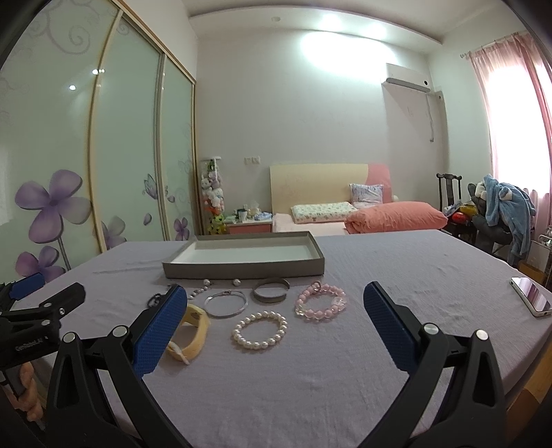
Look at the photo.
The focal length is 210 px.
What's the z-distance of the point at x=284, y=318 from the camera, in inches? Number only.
10.3
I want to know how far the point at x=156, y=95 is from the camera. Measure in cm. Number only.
136.3
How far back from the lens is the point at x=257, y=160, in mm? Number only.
2369
